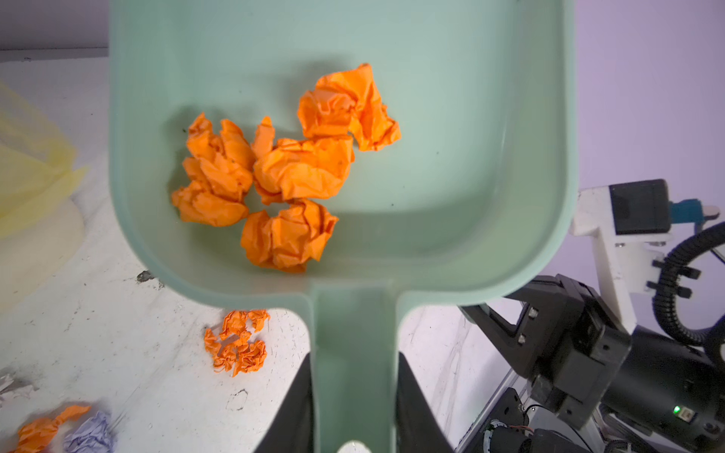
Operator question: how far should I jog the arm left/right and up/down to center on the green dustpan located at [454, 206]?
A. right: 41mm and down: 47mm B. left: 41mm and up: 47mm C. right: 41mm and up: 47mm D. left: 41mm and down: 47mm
C. right: 41mm and up: 47mm
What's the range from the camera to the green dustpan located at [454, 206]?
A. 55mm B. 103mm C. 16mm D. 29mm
B. 103mm
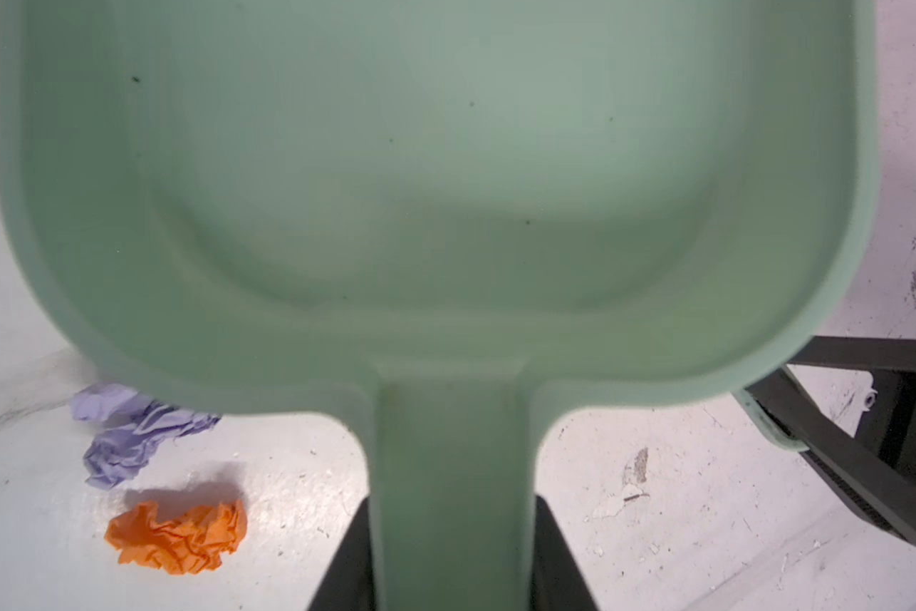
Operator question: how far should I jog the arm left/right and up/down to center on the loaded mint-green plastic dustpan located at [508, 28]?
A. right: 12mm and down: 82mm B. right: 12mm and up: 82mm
B. right: 12mm and up: 82mm
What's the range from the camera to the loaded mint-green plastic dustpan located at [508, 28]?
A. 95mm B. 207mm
A. 95mm
